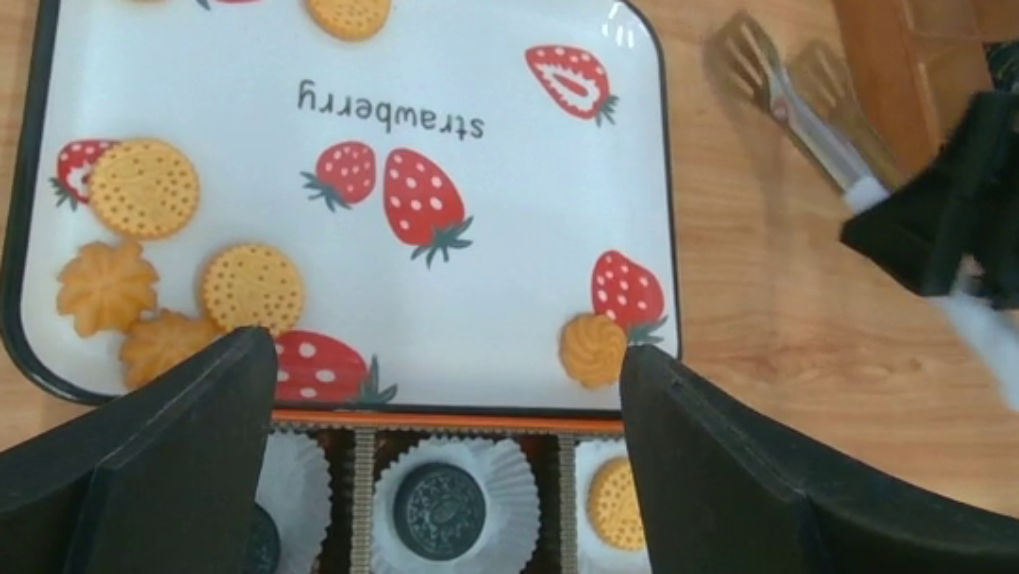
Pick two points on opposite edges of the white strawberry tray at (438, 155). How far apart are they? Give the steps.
Actual span ~ 36.0 cm
Edge pixels: (23, 131), (666, 151)
Span in pixels = sqrt((666 - 23)**2 + (151 - 131)**2) = 643 px
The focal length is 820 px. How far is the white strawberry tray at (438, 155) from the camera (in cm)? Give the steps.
Distance from the camera = focal length * actual span / span in pixels = 820 * 36.0 / 643 = 45.9 cm
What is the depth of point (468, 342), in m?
0.43
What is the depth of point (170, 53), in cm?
40.1
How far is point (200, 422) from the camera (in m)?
0.11
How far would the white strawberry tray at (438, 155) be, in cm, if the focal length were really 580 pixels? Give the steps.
Distance from the camera = focal length * actual span / span in pixels = 580 * 36.0 / 643 = 32.5 cm
